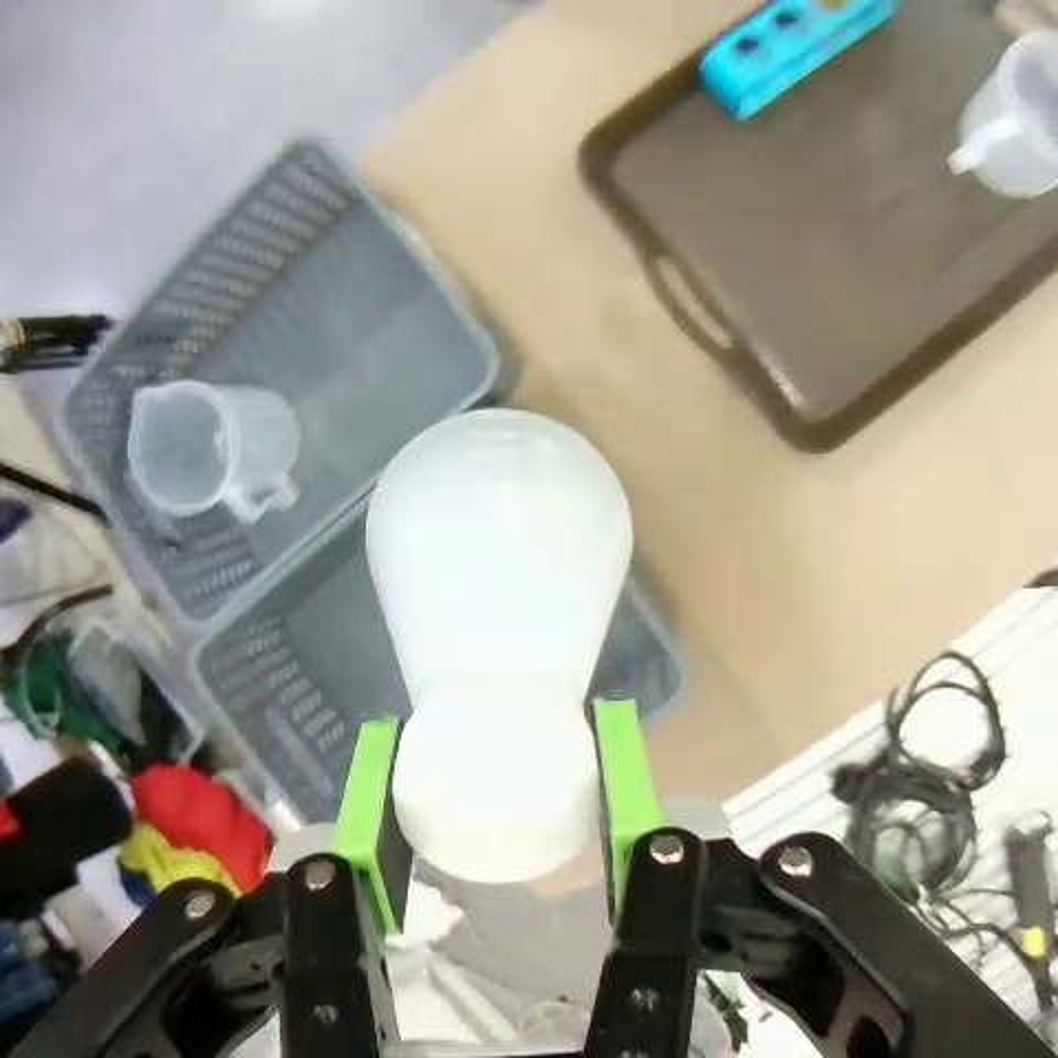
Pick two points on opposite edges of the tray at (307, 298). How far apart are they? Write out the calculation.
Actual span ~ 31.7 cm
Opposite edges: (102, 501), (421, 251)
Span in pixels = sqrt((421 - 102)**2 + (501 - 251)**2) = 405 px
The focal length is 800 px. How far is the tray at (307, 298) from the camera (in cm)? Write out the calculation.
Depth = focal length * actual span / span in pixels = 800 * 31.7 / 405 = 62.6 cm
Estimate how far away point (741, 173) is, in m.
0.514
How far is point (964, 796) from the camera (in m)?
0.631
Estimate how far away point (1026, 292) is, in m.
0.434
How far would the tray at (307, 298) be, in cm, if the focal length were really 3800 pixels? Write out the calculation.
Depth = focal length * actual span / span in pixels = 3800 * 31.7 / 405 = 297.4 cm
